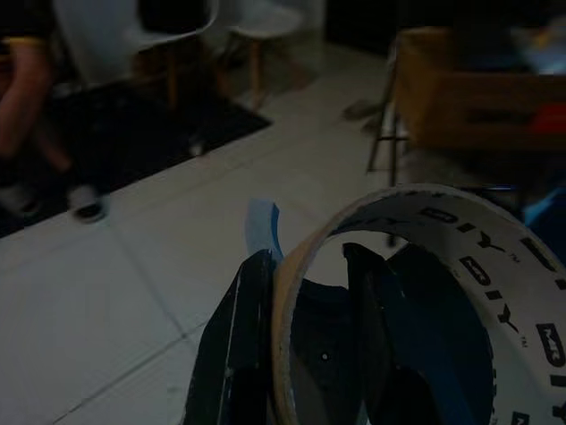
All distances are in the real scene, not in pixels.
- spatial distance the spot at pixel (502, 74) to the spot at pixel (496, 339): 854 mm
- the spot at pixel (516, 409) to the spot at pixel (101, 202) straight line: 1422 mm
- camera range gap the spot at pixel (450, 80) over the spot at pixel (516, 409): 683 mm
- spatial distance the spot at pixel (325, 377) to the spot at pixel (65, 362): 1023 mm
- the spot at pixel (325, 377) camera range: 100 mm
